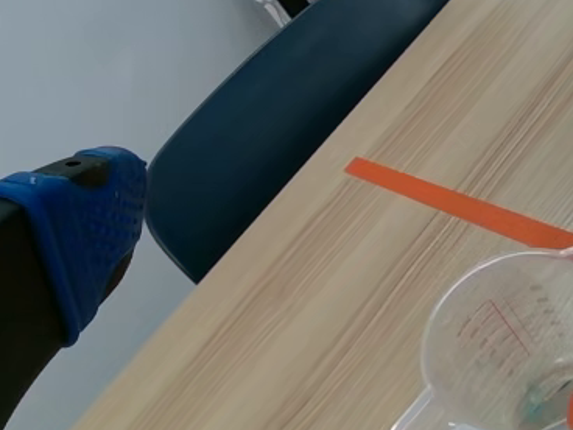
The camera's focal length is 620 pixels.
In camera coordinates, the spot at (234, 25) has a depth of 185 centimetres.
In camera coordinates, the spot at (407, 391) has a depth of 39 centimetres.
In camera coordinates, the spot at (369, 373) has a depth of 41 centimetres.
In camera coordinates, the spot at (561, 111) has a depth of 46 centimetres.
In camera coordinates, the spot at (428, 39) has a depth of 65 centimetres.
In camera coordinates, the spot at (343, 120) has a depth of 64 centimetres.
